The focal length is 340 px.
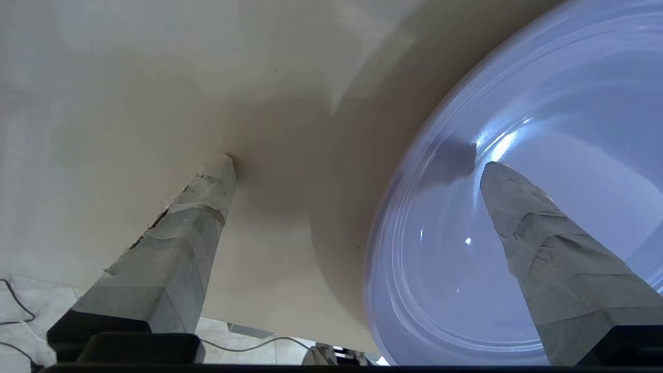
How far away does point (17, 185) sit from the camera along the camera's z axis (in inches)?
4.87

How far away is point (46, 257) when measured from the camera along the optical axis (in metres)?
0.14

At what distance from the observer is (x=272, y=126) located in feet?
0.39

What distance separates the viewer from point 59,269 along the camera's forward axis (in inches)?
5.45

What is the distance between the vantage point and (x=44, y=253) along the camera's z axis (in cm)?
13.5
